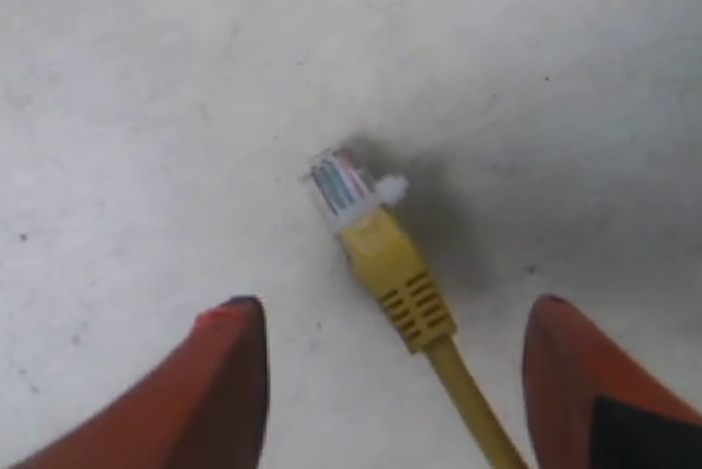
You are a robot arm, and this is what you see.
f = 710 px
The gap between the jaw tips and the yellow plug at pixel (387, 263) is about 1.5 cm.
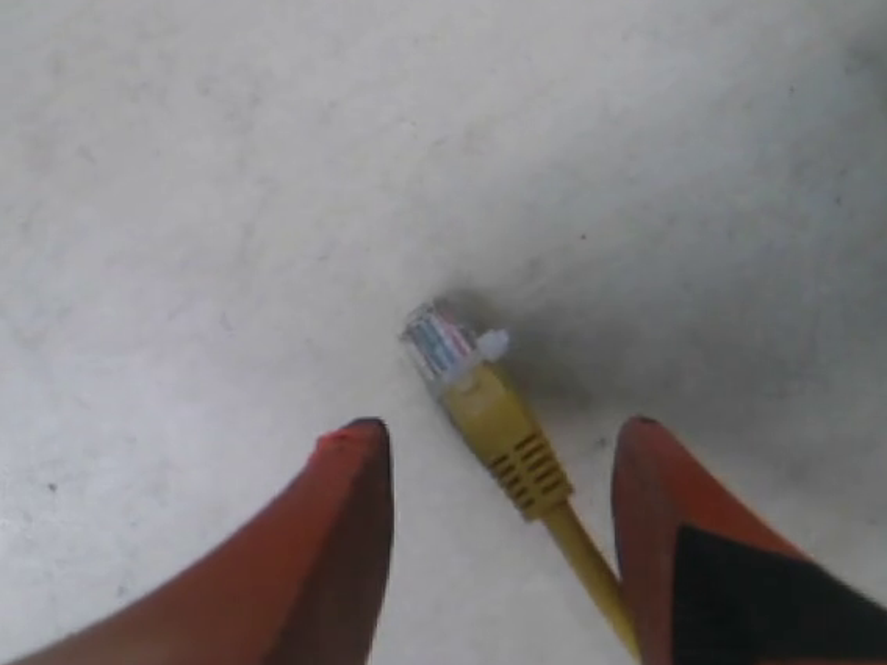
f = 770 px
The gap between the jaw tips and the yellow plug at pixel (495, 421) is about 0.9 cm.
